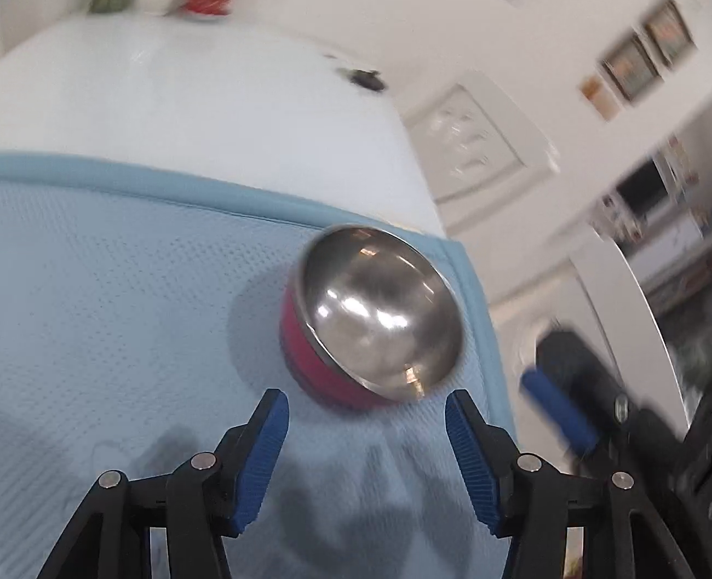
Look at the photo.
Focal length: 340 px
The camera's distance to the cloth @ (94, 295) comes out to 16.0 cm.
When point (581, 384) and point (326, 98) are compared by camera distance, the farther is point (326, 98).
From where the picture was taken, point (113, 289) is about 16.9 cm away.
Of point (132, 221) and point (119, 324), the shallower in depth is point (119, 324).
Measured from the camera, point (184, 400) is 16.2 cm away.
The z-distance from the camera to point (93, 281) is 16.3 cm.
